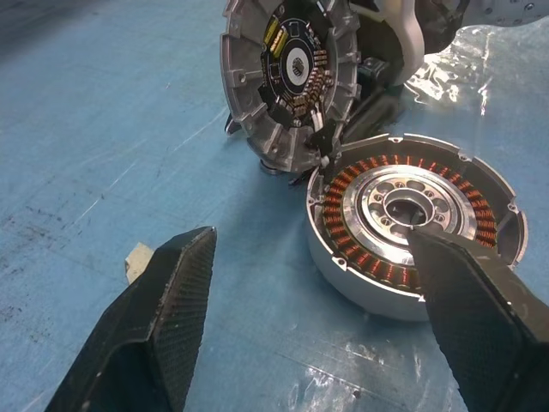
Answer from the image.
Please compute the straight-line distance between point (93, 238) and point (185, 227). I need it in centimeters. Approximately 5.1 cm.
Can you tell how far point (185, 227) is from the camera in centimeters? Approximately 18.7 cm.
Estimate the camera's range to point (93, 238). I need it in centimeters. Approximately 18.5 cm.
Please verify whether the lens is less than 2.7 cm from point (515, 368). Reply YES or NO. NO.
